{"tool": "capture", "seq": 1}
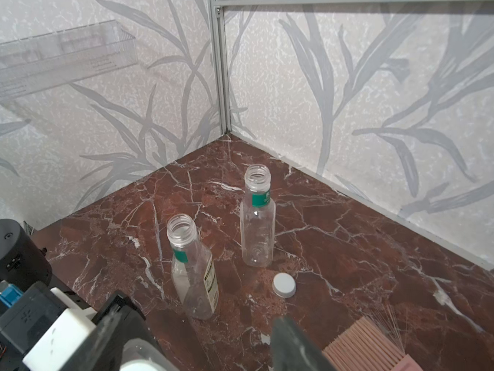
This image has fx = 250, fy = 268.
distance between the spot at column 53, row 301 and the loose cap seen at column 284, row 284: 408 millimeters
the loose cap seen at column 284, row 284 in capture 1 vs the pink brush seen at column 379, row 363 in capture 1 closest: the pink brush
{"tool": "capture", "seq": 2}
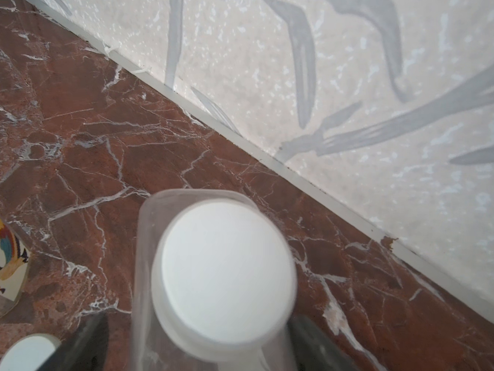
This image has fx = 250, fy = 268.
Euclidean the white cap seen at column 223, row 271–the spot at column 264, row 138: 301 millimeters
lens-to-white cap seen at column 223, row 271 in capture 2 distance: 68 millimeters
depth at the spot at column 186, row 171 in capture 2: 284 millimeters
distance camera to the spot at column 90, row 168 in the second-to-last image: 680 millimeters
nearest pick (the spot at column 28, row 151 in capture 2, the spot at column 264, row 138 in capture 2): the spot at column 28, row 151 in capture 2
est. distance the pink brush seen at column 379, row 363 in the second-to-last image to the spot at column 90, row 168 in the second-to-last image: 768 millimeters
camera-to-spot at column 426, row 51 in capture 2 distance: 236 millimeters
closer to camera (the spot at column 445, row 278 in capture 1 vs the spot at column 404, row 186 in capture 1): the spot at column 445, row 278 in capture 1
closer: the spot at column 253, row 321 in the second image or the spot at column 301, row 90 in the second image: the spot at column 253, row 321 in the second image
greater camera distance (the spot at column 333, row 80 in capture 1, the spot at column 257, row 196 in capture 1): the spot at column 333, row 80 in capture 1
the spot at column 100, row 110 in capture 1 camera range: 638 millimeters
